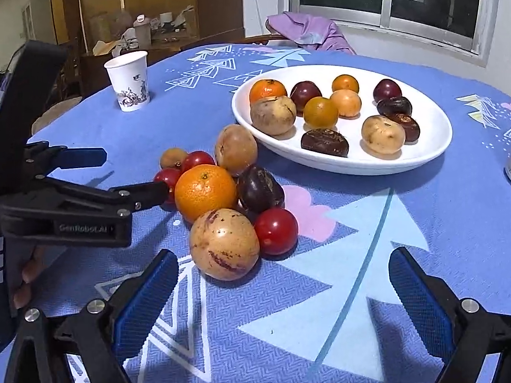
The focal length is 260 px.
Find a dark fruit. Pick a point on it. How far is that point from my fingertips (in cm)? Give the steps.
Where the fingertips would meet: at (286, 249), depth ≈ 12.9 cm
Dark fruit: at (260, 188), depth ≈ 18.1 cm
Ahead = object depth - fingertip depth = 18.1 - 12.9 = 5.2 cm
Right of the fingertips ≈ -1.8 cm
Down from the fingertips ≈ -2.9 cm
Distance = sqrt(ahead^2 + right^2 + down^2) = sqrt(5.2^2 + (-1.8)^2 + (-2.9)^2) = 6.2 cm
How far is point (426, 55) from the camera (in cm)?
111.6
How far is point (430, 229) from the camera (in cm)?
18.9
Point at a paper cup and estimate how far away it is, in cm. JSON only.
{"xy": [129, 80], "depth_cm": 32.8}
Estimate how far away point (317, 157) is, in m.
0.201
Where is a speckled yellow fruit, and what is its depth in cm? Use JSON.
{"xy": [225, 243], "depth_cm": 14.1}
